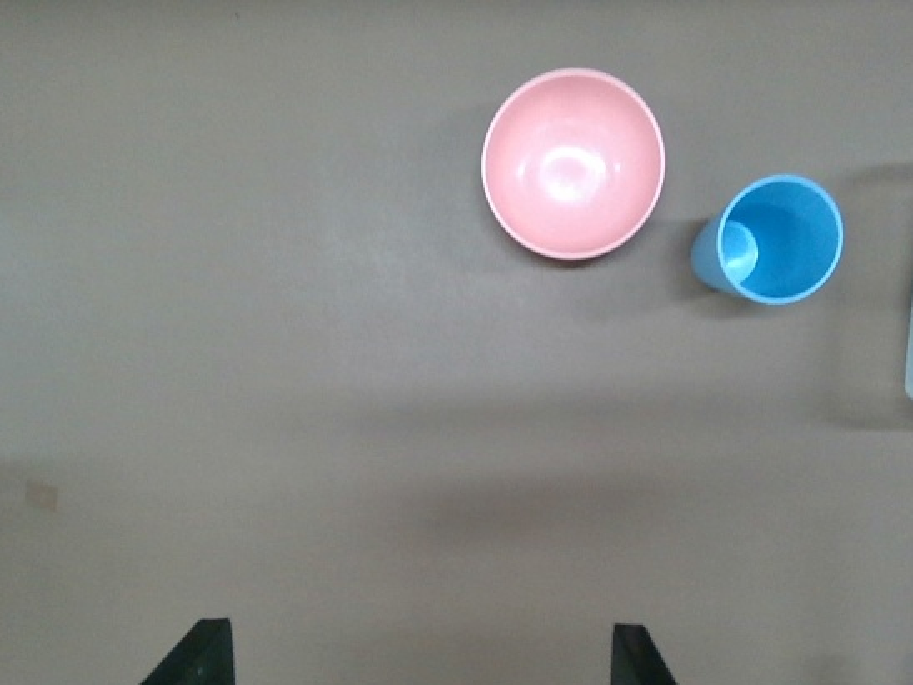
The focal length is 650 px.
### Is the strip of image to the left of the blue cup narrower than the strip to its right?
no

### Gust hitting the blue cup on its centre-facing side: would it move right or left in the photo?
right

